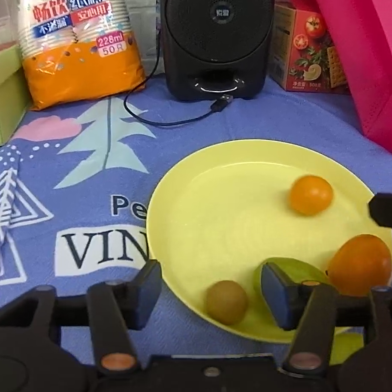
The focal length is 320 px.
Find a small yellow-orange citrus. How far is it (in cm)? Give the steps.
Location: (311, 194)
Edge pixels: (291, 186), (330, 205)
Span in pixels = sqrt((330 - 291)^2 + (205 - 186)^2) = 43 px
Physical span ≈ 3.4 cm
Distance from the camera = focal length * physical span / span in pixels = 320 * 3.4 / 43 = 25.3 cm
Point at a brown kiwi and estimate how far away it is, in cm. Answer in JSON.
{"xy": [227, 301], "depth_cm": 16.9}
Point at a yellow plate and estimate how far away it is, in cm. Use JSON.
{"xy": [224, 183], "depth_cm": 26.4}
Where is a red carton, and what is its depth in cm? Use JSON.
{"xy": [310, 49], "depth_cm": 36.1}
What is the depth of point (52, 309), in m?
0.078
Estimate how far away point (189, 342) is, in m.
0.165
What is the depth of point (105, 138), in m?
0.304
